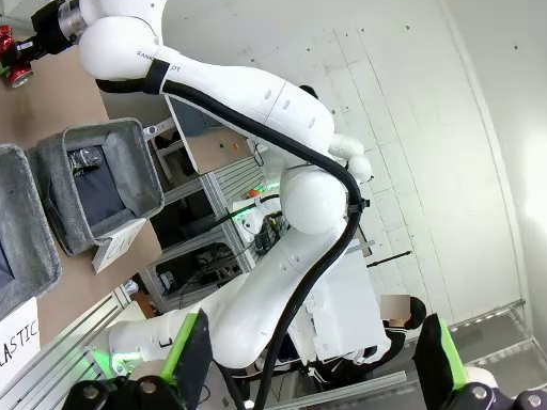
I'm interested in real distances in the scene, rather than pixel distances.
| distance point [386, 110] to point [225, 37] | 1.53 m |
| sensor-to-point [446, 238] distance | 3.28 m |
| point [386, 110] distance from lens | 3.11 m |
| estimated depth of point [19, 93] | 0.64 m |
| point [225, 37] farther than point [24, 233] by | 2.69 m |
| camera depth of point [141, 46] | 0.48 m |
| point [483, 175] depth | 3.03 m |
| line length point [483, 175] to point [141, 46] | 3.24 m |
